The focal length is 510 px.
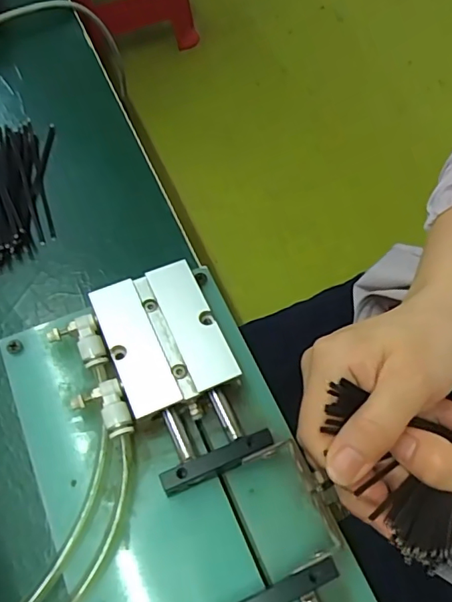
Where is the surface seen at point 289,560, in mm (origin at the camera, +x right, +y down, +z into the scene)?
(29, 117, 227)

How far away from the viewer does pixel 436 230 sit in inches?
13.29

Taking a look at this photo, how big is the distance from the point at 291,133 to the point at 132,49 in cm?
47.9

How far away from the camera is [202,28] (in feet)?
5.017

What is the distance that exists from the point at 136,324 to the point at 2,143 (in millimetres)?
180

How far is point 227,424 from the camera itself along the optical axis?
0.791ft

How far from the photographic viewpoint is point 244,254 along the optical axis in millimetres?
1205

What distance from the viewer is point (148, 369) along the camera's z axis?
0.803ft

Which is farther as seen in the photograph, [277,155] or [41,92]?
[277,155]

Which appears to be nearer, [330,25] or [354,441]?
[354,441]

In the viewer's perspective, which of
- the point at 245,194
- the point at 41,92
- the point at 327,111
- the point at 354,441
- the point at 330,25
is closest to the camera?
the point at 354,441

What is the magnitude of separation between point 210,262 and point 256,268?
0.121 meters

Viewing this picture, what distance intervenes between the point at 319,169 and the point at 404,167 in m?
0.235

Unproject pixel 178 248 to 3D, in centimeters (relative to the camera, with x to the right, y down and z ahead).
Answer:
(-2.9, -3.3, 31.7)

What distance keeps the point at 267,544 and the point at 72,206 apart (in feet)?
0.757

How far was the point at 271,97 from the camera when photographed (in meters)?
1.405

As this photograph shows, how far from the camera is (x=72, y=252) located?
1.026 feet

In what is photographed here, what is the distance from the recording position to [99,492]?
239 millimetres

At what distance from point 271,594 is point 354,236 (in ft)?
3.778

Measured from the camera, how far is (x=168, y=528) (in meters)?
0.232

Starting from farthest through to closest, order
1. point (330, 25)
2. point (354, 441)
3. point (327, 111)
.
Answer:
point (330, 25) → point (327, 111) → point (354, 441)

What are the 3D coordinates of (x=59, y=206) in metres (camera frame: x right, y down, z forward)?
(-0.106, -0.060, 0.329)

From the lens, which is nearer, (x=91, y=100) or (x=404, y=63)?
(x=91, y=100)
